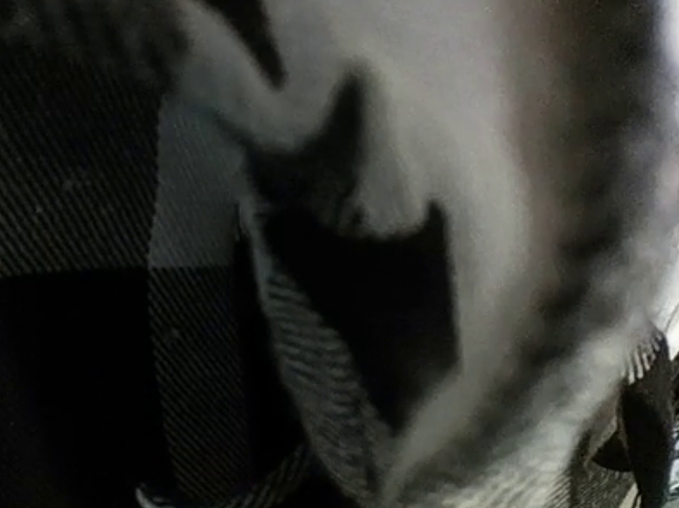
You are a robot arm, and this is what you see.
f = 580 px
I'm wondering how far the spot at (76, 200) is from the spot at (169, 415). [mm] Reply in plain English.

The distance from the spot at (169, 415) to the spot at (76, 200) is 33 millimeters.

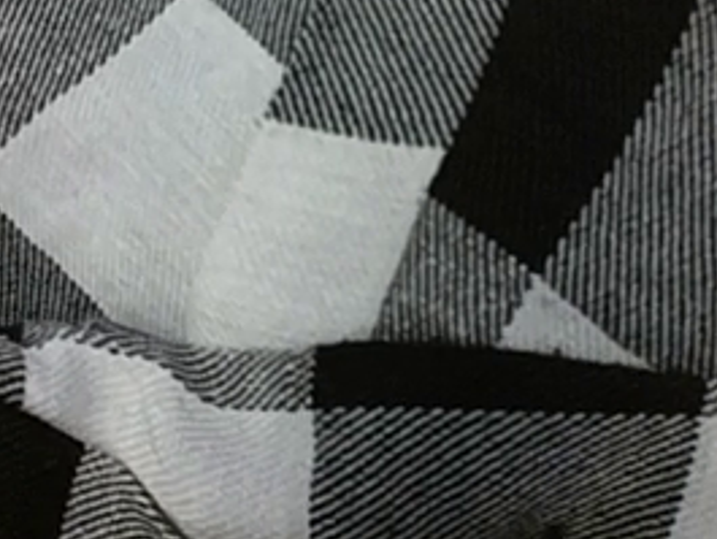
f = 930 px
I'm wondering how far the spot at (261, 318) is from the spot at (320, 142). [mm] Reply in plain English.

The distance from the spot at (320, 142) to the spot at (261, 318) is 21 millimeters.

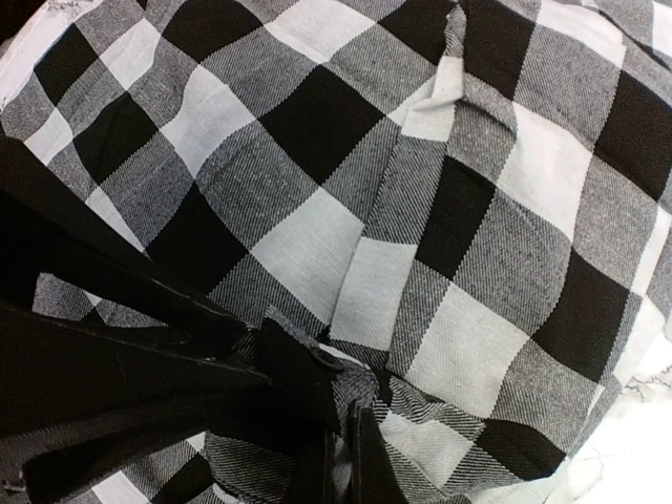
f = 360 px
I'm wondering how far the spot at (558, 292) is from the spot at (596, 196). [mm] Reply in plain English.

The distance from the spot at (596, 196) to the spot at (558, 292) is 45 millimeters.

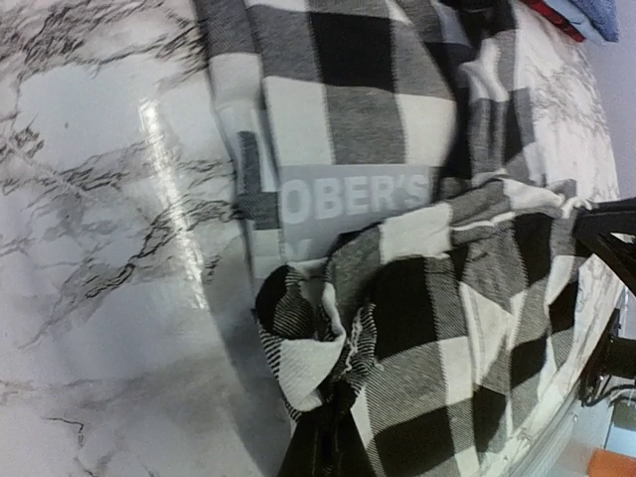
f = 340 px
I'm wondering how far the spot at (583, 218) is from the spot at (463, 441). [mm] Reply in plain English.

The distance from the spot at (463, 441) to the spot at (583, 218) is 153 millimeters.

